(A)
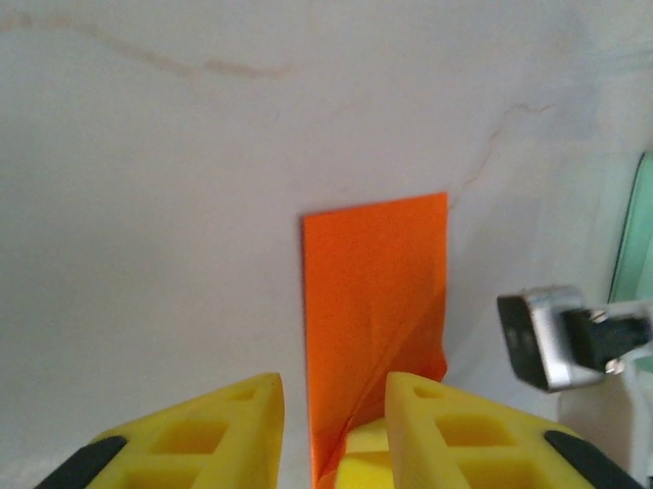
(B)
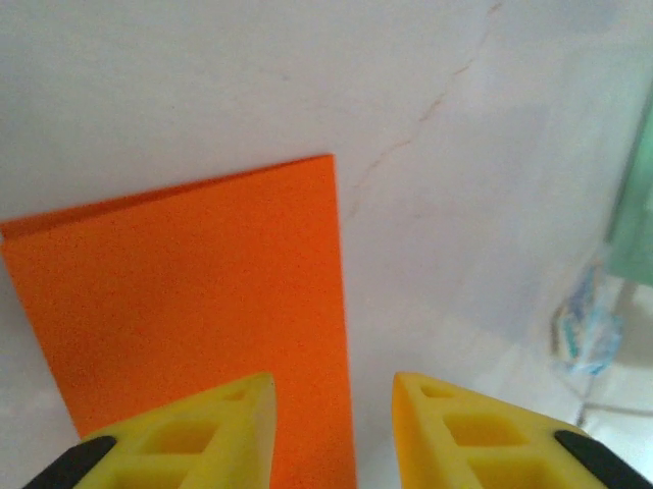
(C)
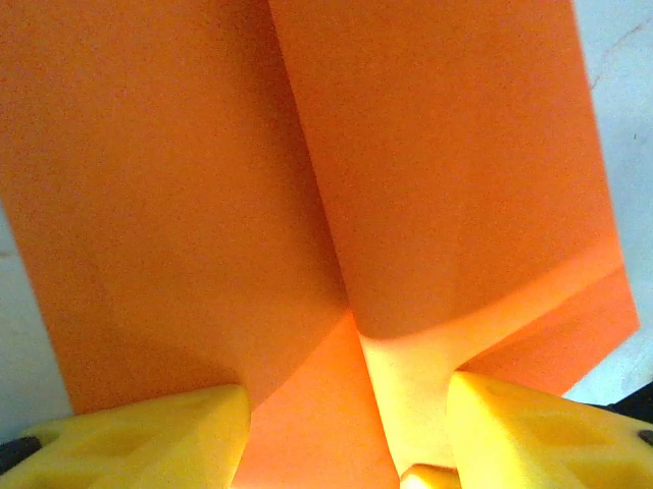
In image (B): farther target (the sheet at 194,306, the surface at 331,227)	The surface at 331,227
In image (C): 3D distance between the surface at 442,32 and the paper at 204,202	0.059 metres
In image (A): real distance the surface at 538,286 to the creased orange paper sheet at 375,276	0.194 metres
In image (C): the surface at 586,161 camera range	0.120 metres
